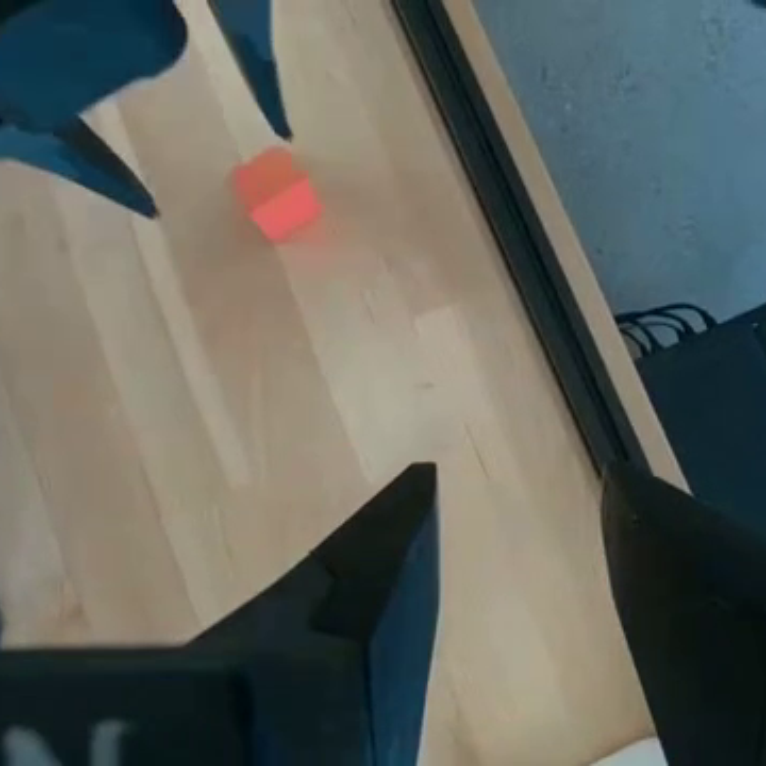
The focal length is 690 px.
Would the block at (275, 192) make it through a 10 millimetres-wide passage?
No
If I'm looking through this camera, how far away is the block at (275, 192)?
About 304 millimetres
